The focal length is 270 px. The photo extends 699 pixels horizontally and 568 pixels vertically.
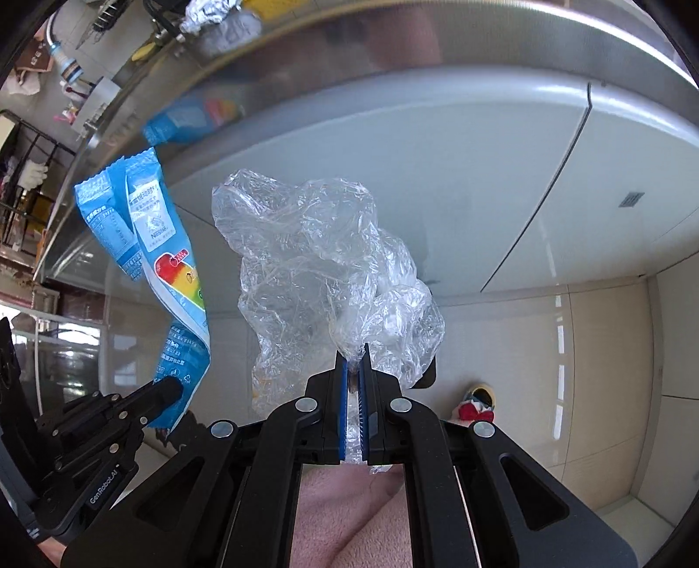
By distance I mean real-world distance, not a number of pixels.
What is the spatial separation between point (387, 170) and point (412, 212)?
80 millimetres

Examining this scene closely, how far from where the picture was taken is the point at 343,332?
0.375ft

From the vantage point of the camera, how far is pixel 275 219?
0.128 m

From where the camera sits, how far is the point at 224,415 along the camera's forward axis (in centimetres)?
98.4

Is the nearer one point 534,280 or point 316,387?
point 316,387

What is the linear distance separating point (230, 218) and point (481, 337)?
79.9 centimetres

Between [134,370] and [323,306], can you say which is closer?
[323,306]

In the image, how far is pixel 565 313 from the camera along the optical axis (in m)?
0.664

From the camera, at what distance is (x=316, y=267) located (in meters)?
0.124

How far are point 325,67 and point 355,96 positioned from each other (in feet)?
0.084

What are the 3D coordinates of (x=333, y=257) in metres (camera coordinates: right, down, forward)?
(-0.007, -0.014, 0.122)

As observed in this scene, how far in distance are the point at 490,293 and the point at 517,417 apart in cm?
41.4

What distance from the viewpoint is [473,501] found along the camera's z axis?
4.8 centimetres

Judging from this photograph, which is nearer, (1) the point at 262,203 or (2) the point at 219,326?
(1) the point at 262,203

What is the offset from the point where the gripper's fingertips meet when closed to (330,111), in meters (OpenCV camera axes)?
(-0.012, -0.143, 0.009)

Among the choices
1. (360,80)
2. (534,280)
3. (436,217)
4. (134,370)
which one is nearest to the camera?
(360,80)

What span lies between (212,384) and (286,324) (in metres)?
1.146

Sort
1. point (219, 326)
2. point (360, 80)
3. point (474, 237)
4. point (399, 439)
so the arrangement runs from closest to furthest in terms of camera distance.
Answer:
point (399, 439) < point (360, 80) < point (474, 237) < point (219, 326)

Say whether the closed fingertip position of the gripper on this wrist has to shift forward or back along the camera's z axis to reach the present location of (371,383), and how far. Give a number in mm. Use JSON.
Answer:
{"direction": "back", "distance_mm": 37}

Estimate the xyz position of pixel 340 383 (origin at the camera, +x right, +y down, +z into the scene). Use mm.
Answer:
(-3, 36, 95)

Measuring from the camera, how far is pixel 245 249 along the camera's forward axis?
13.2 cm

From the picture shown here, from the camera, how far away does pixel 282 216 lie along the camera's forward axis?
0.422ft

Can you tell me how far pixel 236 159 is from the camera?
0.176m

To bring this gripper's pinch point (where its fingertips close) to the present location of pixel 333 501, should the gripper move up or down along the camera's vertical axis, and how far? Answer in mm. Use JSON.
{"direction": "down", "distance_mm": 362}

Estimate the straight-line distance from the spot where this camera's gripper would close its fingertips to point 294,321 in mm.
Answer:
34

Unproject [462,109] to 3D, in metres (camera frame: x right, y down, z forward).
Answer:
(0.071, -0.111, 0.130)

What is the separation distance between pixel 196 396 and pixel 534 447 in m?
1.399
